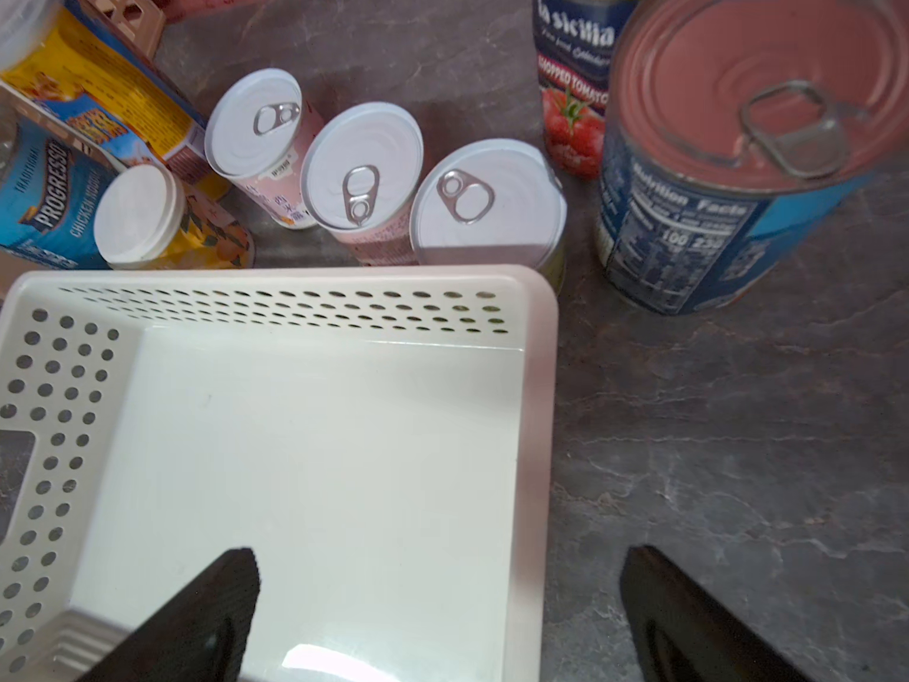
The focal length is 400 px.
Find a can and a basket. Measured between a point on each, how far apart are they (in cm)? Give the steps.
Can: at (13, 190), depth ≈ 24.2 cm
Basket: at (312, 416), depth ≈ 26.0 cm
Offset in the image plane ≈ 22.2 cm
Depth offset = 26.0 - 24.2 = 1.8 cm
Distance = √(offset in the image plane² + depth offset²) = √(22.2² + 1.8²) = 22.3 cm
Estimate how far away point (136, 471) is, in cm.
29.5
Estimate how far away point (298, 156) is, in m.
0.251
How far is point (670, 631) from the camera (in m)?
0.077
